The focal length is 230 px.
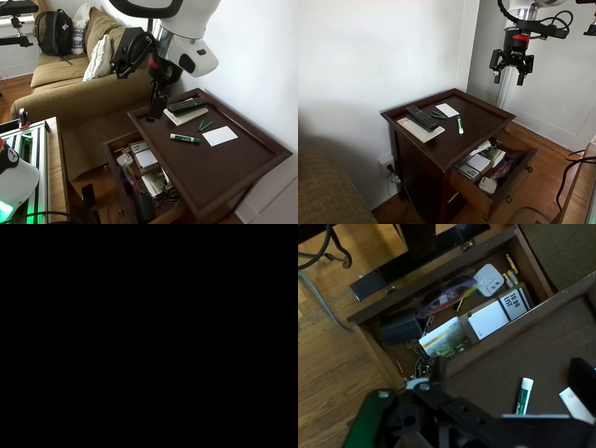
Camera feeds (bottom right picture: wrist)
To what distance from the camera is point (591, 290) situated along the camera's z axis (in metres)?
0.398

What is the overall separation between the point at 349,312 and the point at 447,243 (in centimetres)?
52.6

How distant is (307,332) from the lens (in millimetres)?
1057

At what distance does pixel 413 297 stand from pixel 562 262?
690mm

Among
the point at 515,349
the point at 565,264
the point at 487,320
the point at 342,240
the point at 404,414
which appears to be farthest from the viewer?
the point at 342,240

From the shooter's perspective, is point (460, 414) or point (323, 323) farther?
point (323, 323)

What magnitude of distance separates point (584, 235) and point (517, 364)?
0.564 meters

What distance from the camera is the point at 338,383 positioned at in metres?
1.072

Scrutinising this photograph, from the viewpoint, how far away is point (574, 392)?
5.70 inches

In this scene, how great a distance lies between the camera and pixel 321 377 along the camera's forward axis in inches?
42.11

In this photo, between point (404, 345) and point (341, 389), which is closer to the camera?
point (404, 345)

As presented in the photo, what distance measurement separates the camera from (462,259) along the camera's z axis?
1.455 ft

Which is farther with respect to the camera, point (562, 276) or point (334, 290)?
point (334, 290)

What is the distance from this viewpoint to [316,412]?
1080mm

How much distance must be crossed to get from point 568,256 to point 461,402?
912 millimetres

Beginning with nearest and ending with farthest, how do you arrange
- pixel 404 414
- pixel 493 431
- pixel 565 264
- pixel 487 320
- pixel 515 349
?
1. pixel 493 431
2. pixel 404 414
3. pixel 515 349
4. pixel 487 320
5. pixel 565 264

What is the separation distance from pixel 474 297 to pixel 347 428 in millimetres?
932

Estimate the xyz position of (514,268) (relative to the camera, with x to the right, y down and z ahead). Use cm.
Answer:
(15.0, -14.9, 49.8)

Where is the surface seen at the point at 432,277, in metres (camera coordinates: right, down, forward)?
(-0.027, -0.114, 0.445)

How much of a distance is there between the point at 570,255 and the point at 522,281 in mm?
452

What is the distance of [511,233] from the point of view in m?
0.437

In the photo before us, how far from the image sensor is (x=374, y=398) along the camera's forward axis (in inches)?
4.17

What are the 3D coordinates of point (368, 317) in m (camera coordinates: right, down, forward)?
(-0.147, -0.035, 0.438)
